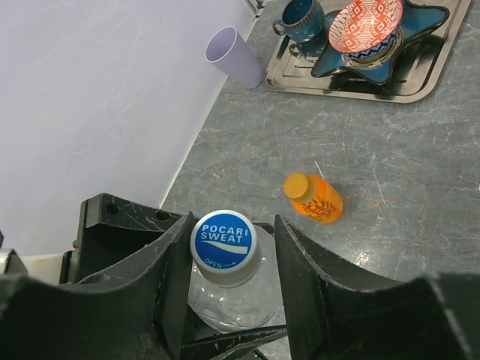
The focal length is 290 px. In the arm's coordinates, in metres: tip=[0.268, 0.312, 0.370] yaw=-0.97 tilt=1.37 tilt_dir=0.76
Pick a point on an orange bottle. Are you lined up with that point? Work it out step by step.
Orange bottle: at (319, 202)
Spot straight below the gripper: (387, 283)
Error right in the image ≈ -0.052 m
Error up in the image ≈ 0.107 m
Image right, in the arm's axes = (cos(yaw), sin(yaw)) = (cos(-0.97), sin(-0.97)) = (0.565, -0.825)
Image up, in the arm's axes = (-sin(yaw), cos(yaw)) = (0.825, 0.565)
Move = error right * image right + error up * image up = -0.052 * (0.565, -0.825) + 0.107 * (0.825, 0.565) = (0.059, 0.103) m
Target = tip + move = (0.268, 0.312) + (0.059, 0.103) = (0.327, 0.415) m
Distance to move = sqrt(0.059^2 + 0.103^2) = 0.119 m
Lined up (within 0.02 m)? 0.119 >= 0.02, so no
